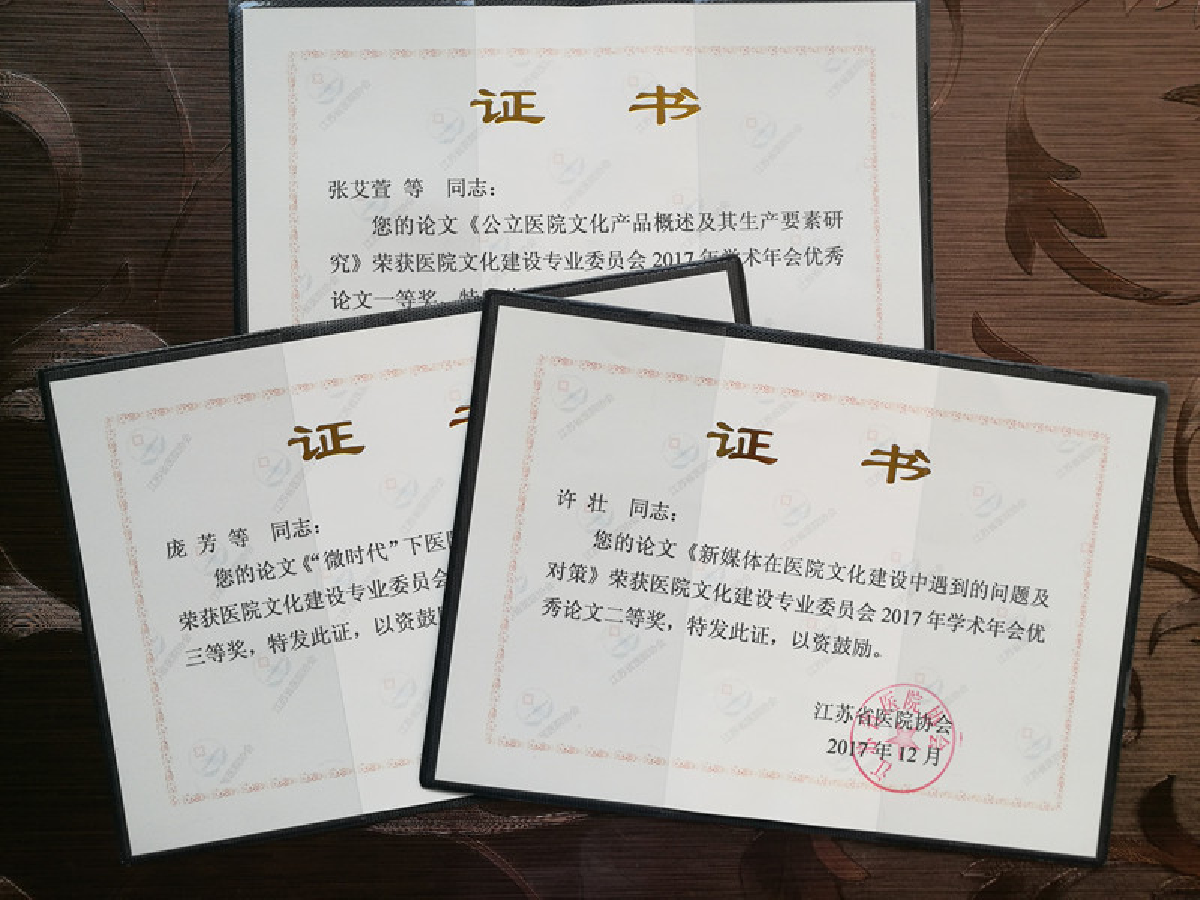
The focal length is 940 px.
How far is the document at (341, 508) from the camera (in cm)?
41.0
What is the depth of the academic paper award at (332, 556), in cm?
41.0
